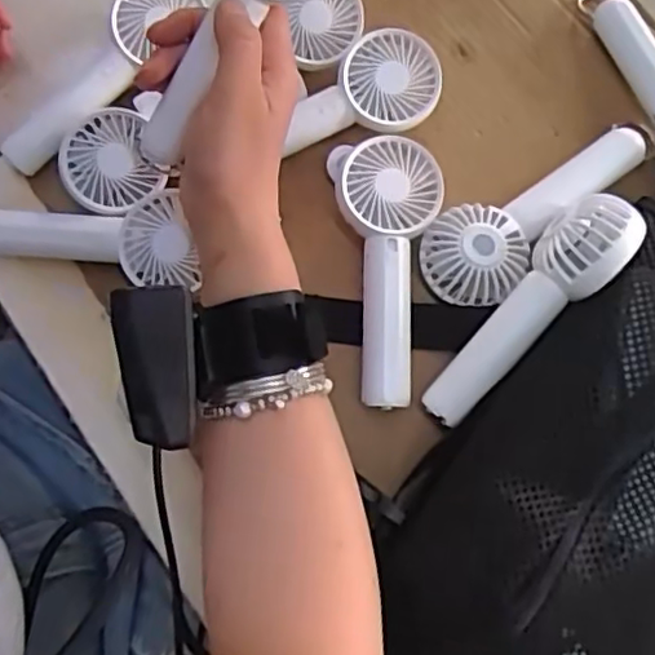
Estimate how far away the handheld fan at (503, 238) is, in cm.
41.0
